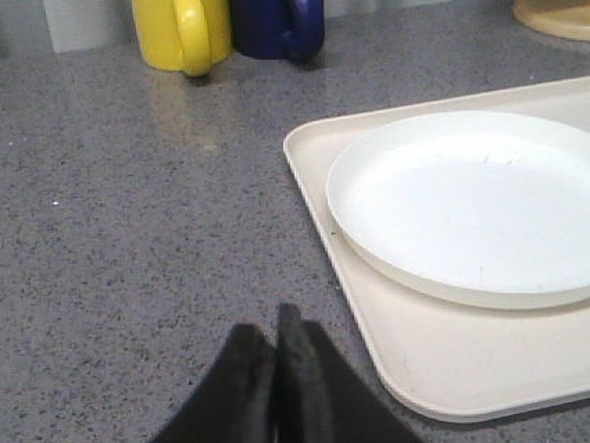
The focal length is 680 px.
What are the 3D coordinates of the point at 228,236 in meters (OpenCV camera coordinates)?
(-0.040, 0.009, 0.410)

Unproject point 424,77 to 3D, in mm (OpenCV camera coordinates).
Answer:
(109, -122, 579)

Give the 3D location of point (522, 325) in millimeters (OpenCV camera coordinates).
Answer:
(111, 51, 338)

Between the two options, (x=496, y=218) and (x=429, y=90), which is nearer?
(x=496, y=218)

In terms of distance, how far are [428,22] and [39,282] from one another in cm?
46.8

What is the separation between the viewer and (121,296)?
370mm

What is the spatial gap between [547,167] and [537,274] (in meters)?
0.109

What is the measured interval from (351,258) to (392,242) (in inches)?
1.06

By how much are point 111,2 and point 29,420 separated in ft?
1.556

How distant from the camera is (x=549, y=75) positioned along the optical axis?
0.569 metres

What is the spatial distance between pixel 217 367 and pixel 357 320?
23.2 centimetres

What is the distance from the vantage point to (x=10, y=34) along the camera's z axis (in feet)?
2.221

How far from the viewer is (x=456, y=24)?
67.3 cm

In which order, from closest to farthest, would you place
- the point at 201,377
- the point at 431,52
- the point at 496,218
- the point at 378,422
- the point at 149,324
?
the point at 378,422
the point at 201,377
the point at 149,324
the point at 496,218
the point at 431,52

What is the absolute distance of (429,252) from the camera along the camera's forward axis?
384 mm

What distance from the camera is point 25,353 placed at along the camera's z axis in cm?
33.8

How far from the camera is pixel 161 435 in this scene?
8.2 cm

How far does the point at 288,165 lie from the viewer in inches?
18.64

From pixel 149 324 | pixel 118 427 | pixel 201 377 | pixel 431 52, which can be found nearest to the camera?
pixel 118 427

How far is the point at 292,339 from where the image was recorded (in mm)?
110

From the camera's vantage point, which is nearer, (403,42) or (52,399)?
(52,399)

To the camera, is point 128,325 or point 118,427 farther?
point 128,325

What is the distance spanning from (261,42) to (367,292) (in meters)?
0.334
